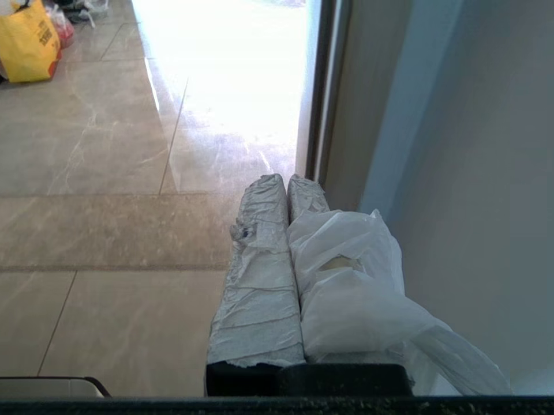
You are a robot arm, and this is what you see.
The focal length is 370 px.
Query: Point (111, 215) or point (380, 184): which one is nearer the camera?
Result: Point (380, 184).
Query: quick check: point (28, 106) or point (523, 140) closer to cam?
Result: Point (523, 140).
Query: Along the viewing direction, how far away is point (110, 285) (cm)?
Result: 83.7 cm.
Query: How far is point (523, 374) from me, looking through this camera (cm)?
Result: 39.3 cm.
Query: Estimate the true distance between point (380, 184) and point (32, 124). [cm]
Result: 121.9 cm.
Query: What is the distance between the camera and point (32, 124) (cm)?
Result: 125.7 cm.
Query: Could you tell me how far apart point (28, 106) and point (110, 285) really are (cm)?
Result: 92.5 cm.
